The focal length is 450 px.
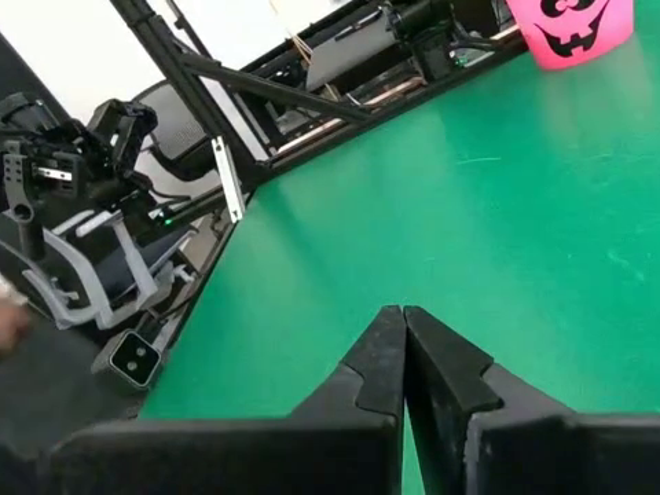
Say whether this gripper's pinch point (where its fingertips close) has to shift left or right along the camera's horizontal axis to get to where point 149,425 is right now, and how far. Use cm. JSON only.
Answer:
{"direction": "left", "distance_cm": 3.4}

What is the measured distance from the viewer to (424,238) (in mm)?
394

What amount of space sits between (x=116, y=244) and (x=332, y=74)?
1.343 meters

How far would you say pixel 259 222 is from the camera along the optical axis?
2.185 feet

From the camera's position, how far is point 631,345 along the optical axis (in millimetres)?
215

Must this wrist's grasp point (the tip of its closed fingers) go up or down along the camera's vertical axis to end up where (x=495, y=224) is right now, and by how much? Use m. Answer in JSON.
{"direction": "up", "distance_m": 0.037}

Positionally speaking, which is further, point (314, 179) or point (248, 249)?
point (314, 179)

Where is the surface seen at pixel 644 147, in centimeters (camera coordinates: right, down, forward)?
(24.7, -7.9, 32.9)

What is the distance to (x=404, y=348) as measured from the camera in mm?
81

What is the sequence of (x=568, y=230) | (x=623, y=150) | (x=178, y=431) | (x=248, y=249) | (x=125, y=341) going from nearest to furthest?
(x=178, y=431)
(x=568, y=230)
(x=623, y=150)
(x=125, y=341)
(x=248, y=249)

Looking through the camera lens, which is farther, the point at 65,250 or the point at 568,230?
the point at 65,250

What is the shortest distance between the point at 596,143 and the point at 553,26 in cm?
20.7

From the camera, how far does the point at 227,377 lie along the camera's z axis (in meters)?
0.390

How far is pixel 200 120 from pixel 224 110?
46 mm

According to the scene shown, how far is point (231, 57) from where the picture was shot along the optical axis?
3364 mm

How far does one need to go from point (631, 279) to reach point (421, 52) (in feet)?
1.702

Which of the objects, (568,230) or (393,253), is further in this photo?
(393,253)

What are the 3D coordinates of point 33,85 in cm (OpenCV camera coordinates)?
(-151.0, -82.8, 239.1)

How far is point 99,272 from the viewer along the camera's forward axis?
1.951 metres

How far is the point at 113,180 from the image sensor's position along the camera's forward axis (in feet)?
2.784

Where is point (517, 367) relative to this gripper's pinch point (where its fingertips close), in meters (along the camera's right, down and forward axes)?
(0.086, 0.049, 0.135)

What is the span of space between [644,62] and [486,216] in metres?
0.260

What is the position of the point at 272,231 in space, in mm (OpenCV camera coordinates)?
(-74, -21, 604)

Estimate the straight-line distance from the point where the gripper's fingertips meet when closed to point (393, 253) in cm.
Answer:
29.8

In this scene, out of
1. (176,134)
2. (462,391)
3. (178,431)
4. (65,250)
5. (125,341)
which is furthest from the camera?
(176,134)

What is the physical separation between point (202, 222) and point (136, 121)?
322mm

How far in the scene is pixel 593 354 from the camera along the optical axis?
0.223 metres
